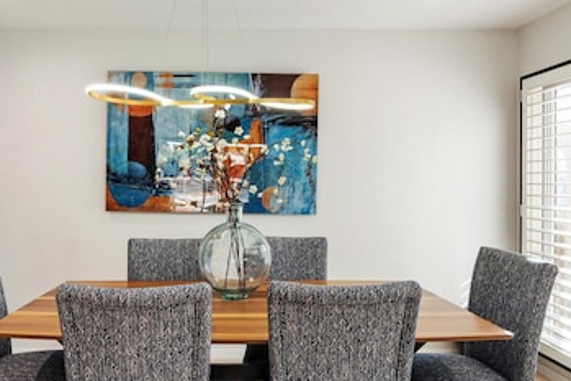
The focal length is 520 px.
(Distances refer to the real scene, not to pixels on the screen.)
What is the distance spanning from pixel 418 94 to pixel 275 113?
108 cm

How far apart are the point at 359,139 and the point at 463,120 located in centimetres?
79

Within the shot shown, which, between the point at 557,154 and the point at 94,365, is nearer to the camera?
the point at 94,365

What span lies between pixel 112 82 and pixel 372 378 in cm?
287

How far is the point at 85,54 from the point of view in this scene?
12.3 feet

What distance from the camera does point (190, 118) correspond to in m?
3.79

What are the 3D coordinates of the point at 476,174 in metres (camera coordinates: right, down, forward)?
(1.41, -0.13, 4.11)

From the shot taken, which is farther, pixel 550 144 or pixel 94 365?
pixel 550 144

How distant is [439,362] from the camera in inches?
96.4

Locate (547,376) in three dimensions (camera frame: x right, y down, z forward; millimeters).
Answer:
(1744, 1255, 3798)

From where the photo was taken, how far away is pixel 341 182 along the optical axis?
3.99 meters

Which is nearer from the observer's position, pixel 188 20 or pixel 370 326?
pixel 370 326

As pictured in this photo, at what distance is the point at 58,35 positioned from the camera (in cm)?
375

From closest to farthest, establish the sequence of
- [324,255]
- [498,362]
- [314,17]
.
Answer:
[498,362], [324,255], [314,17]

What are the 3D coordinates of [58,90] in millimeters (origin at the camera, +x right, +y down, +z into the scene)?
(-1704, -748, 3743)

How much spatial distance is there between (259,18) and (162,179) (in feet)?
4.39

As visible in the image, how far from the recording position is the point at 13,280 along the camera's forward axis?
3.75 m

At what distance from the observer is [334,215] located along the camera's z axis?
3987 mm

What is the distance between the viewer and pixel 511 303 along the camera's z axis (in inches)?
94.4

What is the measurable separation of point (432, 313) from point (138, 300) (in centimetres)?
132

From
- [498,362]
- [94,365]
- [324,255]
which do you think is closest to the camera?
[94,365]

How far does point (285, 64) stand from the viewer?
393cm

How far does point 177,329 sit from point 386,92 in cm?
289
